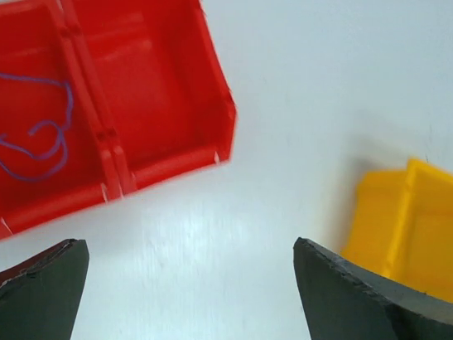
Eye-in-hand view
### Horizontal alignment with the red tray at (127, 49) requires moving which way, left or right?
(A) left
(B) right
A

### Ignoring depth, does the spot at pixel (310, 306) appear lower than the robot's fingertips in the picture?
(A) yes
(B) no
A

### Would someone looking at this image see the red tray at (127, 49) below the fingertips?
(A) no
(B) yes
A

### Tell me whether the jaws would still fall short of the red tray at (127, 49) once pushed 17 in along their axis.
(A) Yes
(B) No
B

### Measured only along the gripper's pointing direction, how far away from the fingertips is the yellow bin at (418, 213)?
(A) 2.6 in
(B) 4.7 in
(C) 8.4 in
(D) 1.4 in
C

